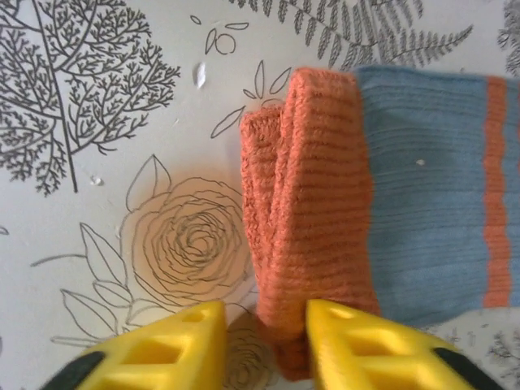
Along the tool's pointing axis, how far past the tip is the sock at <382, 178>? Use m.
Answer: Approximately 0.025 metres.
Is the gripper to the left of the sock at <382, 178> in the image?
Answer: Yes.
